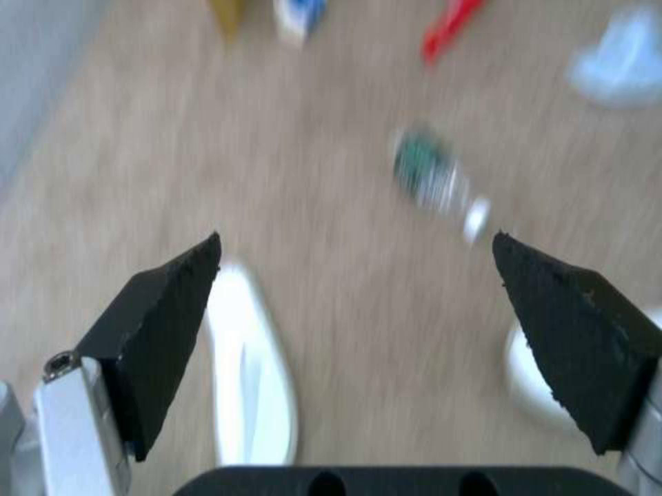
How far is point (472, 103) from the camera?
0.51 metres

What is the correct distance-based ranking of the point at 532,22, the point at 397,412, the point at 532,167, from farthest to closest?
the point at 532,22
the point at 532,167
the point at 397,412

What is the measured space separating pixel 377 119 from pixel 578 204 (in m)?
0.30

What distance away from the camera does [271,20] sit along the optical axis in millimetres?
762

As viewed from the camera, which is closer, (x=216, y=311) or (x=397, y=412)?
(x=397, y=412)

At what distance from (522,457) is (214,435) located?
35.7 cm

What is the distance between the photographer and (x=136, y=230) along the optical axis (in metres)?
0.61

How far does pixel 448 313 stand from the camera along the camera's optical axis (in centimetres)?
40.2

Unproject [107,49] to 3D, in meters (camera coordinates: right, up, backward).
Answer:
(-0.640, 0.424, -0.930)

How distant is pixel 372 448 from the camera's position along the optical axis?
36.8cm

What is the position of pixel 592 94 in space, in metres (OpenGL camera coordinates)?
(0.373, 0.164, -0.464)

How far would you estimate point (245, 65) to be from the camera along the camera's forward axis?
717 mm

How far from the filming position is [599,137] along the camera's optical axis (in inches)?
17.17

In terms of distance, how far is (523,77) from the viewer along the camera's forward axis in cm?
50.6

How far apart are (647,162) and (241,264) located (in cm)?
55.7

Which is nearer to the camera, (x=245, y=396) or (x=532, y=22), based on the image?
(x=245, y=396)

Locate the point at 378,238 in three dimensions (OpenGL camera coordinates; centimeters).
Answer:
(6.6, 0.9, -46.7)

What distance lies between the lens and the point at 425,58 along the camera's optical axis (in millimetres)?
580

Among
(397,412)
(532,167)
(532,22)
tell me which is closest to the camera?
(397,412)

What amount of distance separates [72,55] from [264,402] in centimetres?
108.5

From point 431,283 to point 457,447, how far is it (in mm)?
146

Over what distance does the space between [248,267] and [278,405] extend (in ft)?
0.59

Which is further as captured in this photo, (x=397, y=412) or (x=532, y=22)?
(x=532, y=22)
